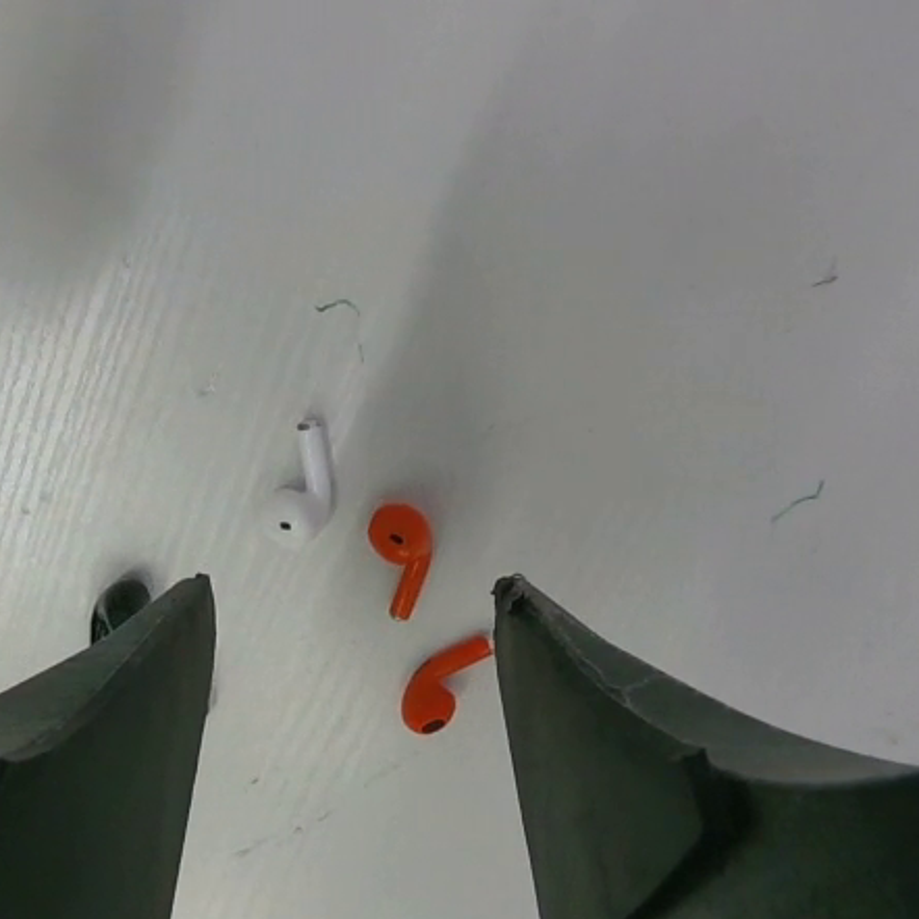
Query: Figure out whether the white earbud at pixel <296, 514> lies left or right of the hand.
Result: left
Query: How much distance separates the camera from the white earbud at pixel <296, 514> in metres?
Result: around 0.212 m
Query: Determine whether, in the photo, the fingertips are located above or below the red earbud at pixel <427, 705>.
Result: above
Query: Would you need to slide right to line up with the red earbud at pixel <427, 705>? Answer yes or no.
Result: yes
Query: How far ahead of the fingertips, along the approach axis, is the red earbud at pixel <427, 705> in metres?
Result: around 0.015 m
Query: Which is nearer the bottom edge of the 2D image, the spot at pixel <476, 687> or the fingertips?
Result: the spot at pixel <476, 687>
